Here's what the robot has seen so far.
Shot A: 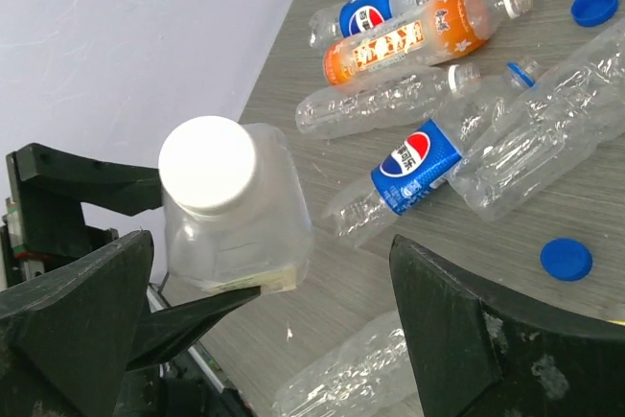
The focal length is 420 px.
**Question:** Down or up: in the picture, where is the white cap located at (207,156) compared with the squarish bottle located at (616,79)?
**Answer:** down

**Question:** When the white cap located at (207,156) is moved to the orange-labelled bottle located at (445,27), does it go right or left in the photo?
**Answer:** right

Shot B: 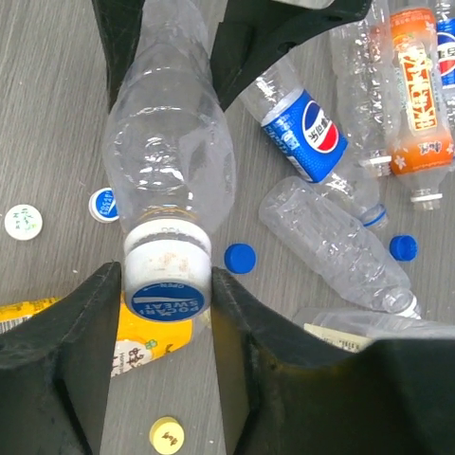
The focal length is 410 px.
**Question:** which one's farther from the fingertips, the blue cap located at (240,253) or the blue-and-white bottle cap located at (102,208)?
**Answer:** the blue cap

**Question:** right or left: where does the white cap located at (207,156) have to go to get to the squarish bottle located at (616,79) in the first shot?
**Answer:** right

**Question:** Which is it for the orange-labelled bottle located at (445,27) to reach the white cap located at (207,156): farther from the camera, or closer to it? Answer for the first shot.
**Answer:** closer

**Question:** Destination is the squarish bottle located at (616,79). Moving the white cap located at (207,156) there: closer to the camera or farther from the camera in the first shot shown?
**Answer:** farther

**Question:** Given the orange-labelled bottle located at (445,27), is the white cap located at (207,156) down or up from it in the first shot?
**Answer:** down

